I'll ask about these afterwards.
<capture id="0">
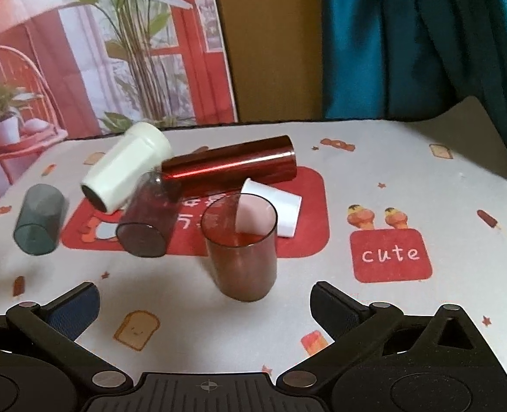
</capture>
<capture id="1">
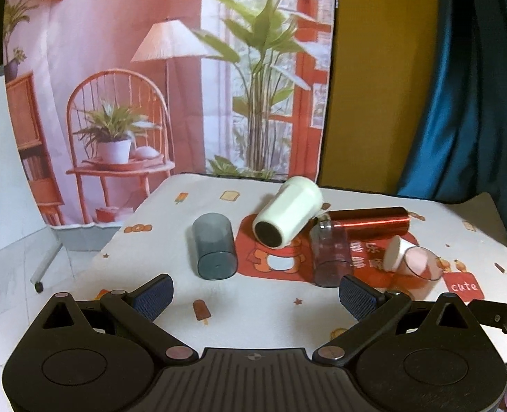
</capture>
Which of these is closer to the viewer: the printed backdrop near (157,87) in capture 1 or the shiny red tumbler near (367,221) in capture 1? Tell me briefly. Looks like the shiny red tumbler.
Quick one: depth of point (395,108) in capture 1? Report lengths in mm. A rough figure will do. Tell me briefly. Maybe 554 mm.
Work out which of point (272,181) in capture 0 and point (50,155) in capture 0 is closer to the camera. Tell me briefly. Point (272,181) in capture 0 is closer to the camera.
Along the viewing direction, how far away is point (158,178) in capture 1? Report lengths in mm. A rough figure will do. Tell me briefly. Depth: 815 mm.
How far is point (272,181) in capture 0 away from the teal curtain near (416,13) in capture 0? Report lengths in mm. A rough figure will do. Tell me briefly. I get 336 mm.
